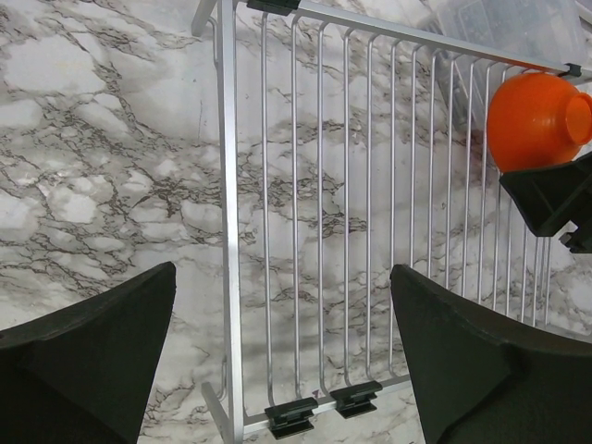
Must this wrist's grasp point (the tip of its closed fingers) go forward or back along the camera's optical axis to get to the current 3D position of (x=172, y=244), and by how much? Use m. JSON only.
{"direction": "forward", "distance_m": 0.141}

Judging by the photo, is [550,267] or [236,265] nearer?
[236,265]

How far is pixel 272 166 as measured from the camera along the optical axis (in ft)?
1.057

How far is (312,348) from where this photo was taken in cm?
35.1

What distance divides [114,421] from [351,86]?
332 mm

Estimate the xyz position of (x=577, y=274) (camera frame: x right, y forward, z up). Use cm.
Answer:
(41.6, 53.5, -7.1)

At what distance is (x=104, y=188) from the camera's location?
0.267 meters

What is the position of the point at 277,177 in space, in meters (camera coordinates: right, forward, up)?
(-0.020, 0.325, 0.044)

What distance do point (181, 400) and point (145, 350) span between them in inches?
8.46

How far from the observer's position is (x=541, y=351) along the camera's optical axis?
60 mm

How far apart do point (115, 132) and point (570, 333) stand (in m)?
0.646

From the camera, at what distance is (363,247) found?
0.368m

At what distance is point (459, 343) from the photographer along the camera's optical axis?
0.087 meters

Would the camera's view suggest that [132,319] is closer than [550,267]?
Yes

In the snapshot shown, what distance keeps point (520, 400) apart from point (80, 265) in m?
0.282

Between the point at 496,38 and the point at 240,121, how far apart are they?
0.938 feet

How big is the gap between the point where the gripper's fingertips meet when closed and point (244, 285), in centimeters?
17.6

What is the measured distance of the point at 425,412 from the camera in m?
0.111

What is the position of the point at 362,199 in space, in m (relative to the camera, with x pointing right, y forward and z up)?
(0.063, 0.364, 0.027)

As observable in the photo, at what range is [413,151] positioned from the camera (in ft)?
1.263

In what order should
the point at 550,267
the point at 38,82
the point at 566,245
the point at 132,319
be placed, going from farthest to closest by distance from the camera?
the point at 550,267
the point at 566,245
the point at 38,82
the point at 132,319

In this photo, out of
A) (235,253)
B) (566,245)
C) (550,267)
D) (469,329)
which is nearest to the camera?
(469,329)

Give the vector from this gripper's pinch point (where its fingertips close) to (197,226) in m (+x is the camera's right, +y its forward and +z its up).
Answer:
(-0.077, 0.148, 0.019)

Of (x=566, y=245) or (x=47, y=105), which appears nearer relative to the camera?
(x=47, y=105)

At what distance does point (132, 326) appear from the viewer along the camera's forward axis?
0.361ft

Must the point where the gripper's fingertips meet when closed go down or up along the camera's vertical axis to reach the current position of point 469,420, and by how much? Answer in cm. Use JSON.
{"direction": "down", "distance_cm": 2.6}

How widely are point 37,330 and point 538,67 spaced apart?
17.73 inches
